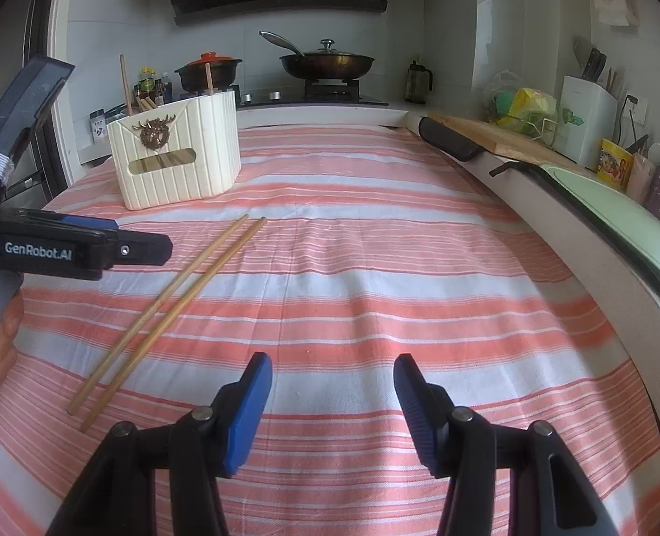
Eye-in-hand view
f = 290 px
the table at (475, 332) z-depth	16 cm.
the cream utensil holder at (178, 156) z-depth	28 cm.
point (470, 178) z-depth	40 cm.
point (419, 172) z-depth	40 cm.
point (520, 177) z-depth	27 cm.
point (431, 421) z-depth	7 cm.
